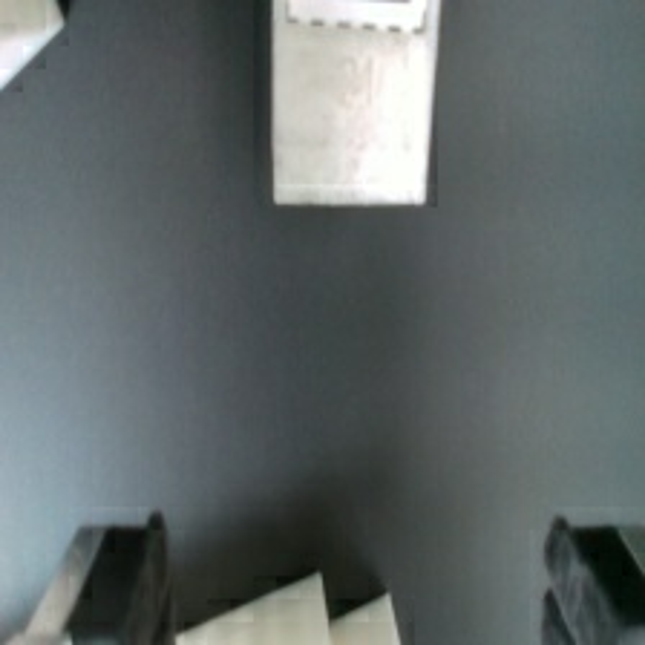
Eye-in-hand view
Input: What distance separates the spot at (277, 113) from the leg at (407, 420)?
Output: No leg in view, so I can't say.
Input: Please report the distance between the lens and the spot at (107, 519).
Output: 12.9 centimetres, roughly.
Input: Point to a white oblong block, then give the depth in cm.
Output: (355, 116), 8.3 centimetres
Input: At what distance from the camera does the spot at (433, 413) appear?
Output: That's 13.6 centimetres.
